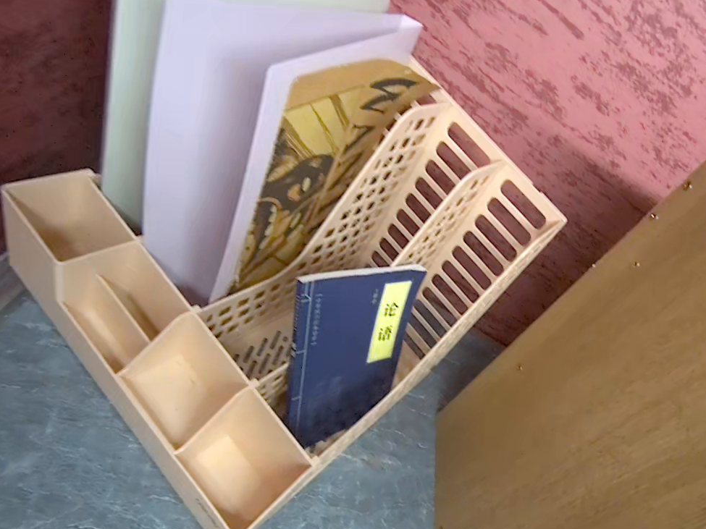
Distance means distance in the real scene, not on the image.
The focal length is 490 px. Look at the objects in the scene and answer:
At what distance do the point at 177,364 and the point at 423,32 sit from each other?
409 mm

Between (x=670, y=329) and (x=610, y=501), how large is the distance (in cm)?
11.9

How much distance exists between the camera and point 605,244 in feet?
2.00

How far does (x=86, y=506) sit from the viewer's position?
0.41 meters

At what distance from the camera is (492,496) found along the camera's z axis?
425 millimetres

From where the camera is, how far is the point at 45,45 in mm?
476

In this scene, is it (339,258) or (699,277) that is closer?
(699,277)

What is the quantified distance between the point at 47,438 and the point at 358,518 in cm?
27.5

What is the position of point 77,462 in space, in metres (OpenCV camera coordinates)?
(-0.220, 0.154, 0.431)

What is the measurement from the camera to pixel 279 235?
1.620 ft

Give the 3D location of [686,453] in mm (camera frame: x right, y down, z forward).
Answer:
(201, 107, 259)

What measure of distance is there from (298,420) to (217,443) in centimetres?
7.4

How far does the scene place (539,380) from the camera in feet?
1.40

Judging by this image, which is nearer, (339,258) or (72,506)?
(72,506)

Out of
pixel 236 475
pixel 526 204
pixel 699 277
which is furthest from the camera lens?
pixel 526 204

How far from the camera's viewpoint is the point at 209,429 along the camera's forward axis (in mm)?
431

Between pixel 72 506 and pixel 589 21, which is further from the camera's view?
pixel 589 21

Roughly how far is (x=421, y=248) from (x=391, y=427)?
20.7cm

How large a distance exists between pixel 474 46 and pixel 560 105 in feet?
0.37

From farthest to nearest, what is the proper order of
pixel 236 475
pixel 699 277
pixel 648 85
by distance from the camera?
pixel 648 85 → pixel 236 475 → pixel 699 277

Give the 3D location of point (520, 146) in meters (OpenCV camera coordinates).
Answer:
(0.206, -0.133, 0.578)

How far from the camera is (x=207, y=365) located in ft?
1.50

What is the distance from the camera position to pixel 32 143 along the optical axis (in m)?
0.53
